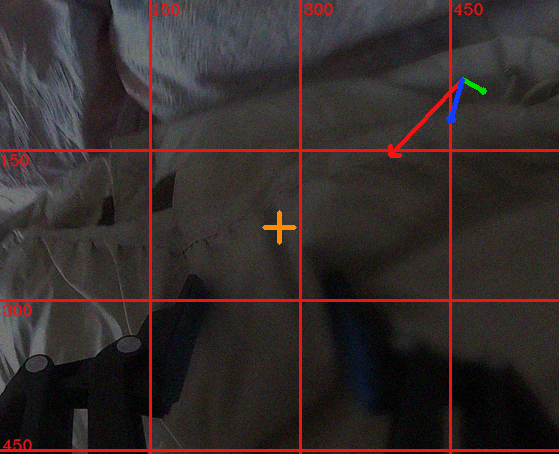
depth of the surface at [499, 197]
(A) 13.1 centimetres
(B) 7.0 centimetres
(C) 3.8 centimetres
A
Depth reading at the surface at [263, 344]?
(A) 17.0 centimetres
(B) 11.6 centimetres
B
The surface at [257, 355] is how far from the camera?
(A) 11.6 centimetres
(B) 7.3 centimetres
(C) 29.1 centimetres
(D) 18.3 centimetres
A
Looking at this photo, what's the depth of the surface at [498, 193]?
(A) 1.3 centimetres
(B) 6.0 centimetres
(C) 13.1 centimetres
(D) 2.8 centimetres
C
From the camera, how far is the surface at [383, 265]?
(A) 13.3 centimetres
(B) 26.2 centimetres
A
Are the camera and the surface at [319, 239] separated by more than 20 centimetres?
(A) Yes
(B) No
B
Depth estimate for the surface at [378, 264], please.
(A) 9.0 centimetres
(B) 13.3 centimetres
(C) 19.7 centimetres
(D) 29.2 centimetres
B
